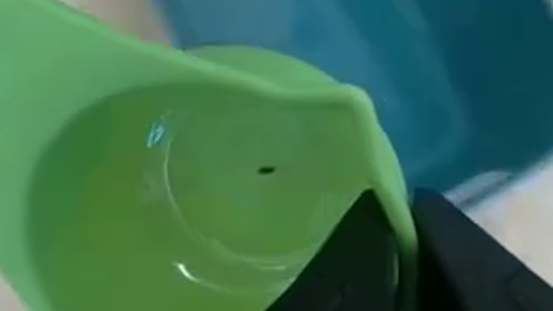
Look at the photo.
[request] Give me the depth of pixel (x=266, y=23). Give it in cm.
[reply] 30 cm.
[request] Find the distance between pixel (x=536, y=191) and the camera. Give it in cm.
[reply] 32 cm.
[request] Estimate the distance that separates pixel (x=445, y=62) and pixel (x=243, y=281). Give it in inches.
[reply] 9 in.
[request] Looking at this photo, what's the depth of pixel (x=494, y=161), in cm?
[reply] 27 cm.
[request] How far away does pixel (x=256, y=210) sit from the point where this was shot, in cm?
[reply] 11 cm.
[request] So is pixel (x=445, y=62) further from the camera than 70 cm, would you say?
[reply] No.
